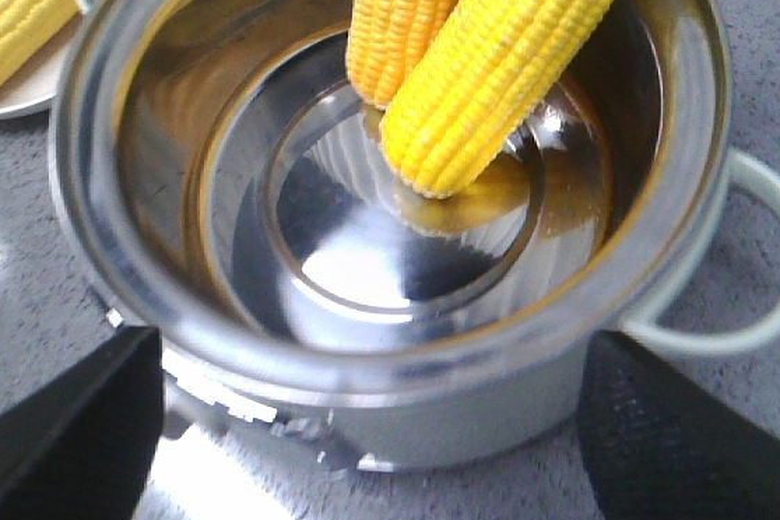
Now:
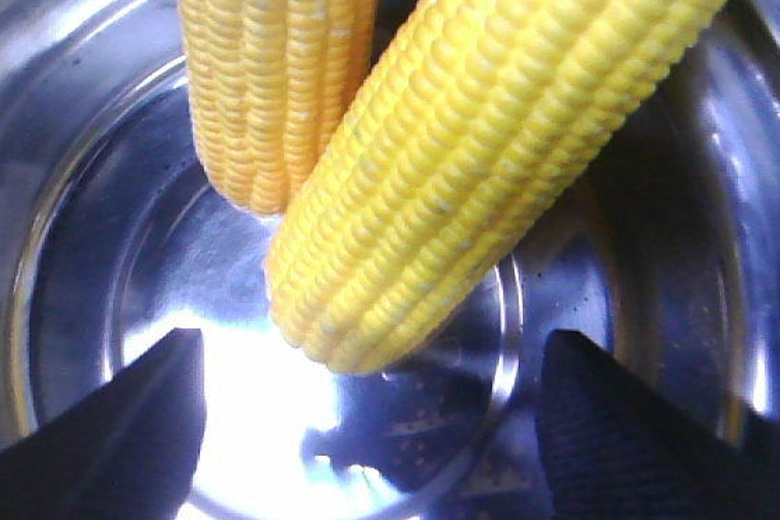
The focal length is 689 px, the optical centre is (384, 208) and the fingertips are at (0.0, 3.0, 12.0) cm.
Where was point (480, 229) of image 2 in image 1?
[524, 61]
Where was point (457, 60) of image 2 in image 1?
out of view
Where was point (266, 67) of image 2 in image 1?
out of view
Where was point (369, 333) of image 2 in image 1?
[449, 145]
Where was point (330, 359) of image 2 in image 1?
[419, 172]
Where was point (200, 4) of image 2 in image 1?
out of view
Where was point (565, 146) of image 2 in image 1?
[575, 6]
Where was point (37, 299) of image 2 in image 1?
[229, 143]
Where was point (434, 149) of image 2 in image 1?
[505, 6]
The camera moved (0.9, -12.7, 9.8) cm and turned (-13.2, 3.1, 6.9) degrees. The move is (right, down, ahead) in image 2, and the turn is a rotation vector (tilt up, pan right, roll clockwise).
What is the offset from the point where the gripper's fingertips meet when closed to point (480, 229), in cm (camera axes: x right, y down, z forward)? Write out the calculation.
In image 1: (524, 61)
Lens distortion: small
Corrected for the turn = (524, 61) rotated by (13.2, -3.1, -6.9) degrees = (465, -130)
Parallax in y = -130 - 229 = -359 px
Pixels from centre = -130 - 208 = -338 px
Depth = (focal length * move down - pixels from centre * move ahead) / parallax = (689 * (-12.7) - (-338) * 9.8) / (-359) = (-8750.3 - (-3312.4)) / (-359) = -5437.9 / (-359) = 15.1 cm
Right of the camera = (x - centre x) * depth / focal length = (480 - 384) * 15.1 / 689 = 2.1 cm
Down from the camera = (y - centre y) * depth / focal length = (229 - 208) * 15.1 / 689 = 0.5 cm
From the fingertips = (right, down, depth) - fingertips = (2.1, 0.5, 15.1) - (0.0, 3.0, 12.0) = (2.1, -2.5, 3.1) cm
Would closing now pinch that exact spot? no
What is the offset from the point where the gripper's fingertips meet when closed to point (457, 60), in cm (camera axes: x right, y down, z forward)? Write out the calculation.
In image 1: out of view, so can't triangulate
Depth by eye ~ 14.0 cm
Right of the camera = (x - centre x) * depth / focal length = (457 - 384) * 14.0 / 689 = 1.5 cm
Down from the camera = (y - centre y) * depth / focal length = (60 - 208) * 14.0 / 689 = -3.0 cm
From the fingertips = (right, down, depth) - fingertips = (1.5, -3.0, 14.0) - (0.0, 3.0, 12.0) = (1.5, -6.0, 2.0) cm
Would closing now pinch that exact spot? no
